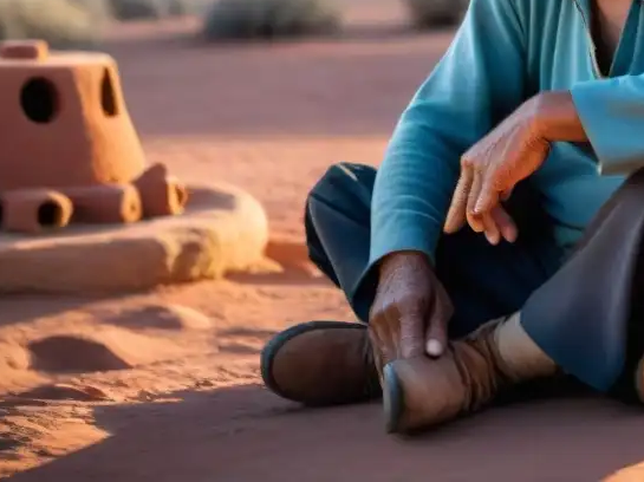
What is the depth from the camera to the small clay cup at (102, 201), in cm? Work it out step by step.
Edges: (71, 203), (141, 200)
Physical span parallel to the image plane ≈ 22.7 cm
Span in the image = √((141 - 71)² + (203 - 200)²) = 70 px
Focal length ≈ 2220 px
Distance from the camera = focal length · physical span / span in the image = 2220 · 22.7 / 70 = 719.9 cm
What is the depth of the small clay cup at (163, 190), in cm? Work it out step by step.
Edges: (153, 163), (168, 216)
Physical span parallel to the image plane ≈ 18.3 cm
Span in the image = √((168 - 153)² + (216 - 163)²) = 55 px
Distance from the camera = focal length · physical span / span in the image = 2220 · 18.3 / 55 = 738.7 cm
